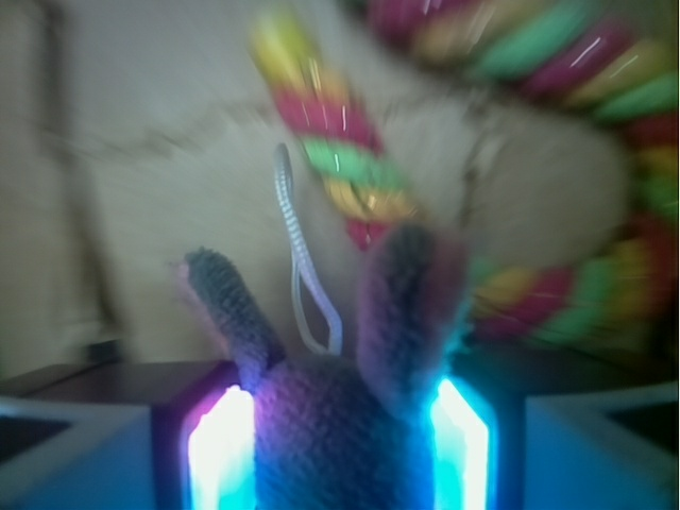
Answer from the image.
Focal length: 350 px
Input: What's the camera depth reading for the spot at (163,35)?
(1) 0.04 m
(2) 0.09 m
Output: 2
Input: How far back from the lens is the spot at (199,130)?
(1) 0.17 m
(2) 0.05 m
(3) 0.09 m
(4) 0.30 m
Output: 3
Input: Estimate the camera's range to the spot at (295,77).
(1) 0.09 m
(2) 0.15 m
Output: 1
